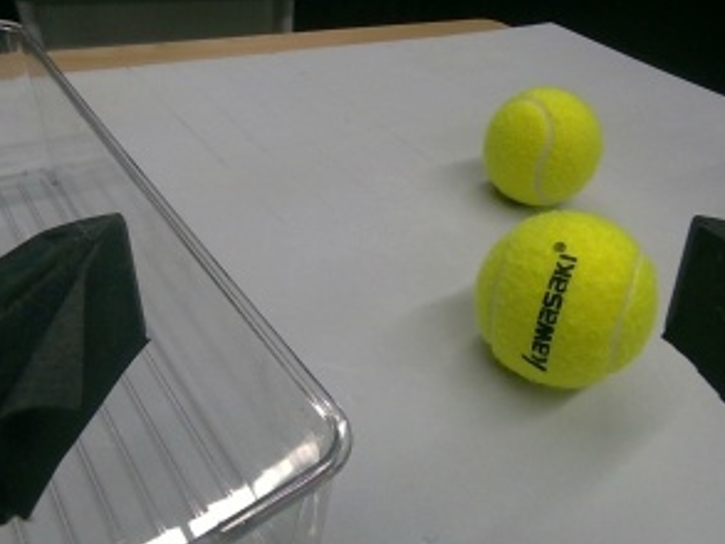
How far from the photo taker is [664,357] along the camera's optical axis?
23.6cm

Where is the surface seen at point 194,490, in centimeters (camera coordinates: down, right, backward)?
(6.6, -5.1, -16.4)

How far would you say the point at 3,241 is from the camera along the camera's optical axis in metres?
0.242

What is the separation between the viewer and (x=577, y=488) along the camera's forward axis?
18.0 cm

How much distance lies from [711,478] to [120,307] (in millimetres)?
207

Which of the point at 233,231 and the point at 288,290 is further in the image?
the point at 233,231

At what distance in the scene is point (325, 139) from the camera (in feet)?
1.162

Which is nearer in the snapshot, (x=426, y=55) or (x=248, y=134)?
(x=248, y=134)

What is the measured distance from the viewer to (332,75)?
0.447m

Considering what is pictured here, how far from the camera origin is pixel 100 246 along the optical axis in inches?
3.05

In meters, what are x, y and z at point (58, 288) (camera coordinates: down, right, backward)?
(0.002, -0.038, -0.069)

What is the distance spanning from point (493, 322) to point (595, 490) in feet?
0.217

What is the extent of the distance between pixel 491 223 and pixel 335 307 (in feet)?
0.387

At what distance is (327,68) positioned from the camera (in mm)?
459

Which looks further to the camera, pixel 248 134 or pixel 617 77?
pixel 617 77

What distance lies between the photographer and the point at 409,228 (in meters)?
0.288

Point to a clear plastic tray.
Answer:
(238, 342)

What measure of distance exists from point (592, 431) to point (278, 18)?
5.444ft
